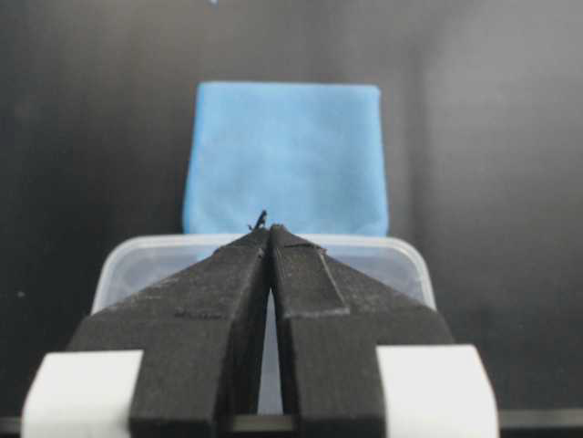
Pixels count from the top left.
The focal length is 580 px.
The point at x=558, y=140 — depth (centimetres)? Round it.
47 cm
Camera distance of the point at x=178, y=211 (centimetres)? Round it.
45 cm
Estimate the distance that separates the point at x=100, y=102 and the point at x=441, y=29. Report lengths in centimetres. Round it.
31 cm
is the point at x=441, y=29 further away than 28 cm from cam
yes
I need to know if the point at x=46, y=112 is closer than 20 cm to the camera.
no
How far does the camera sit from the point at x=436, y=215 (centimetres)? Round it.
44 cm
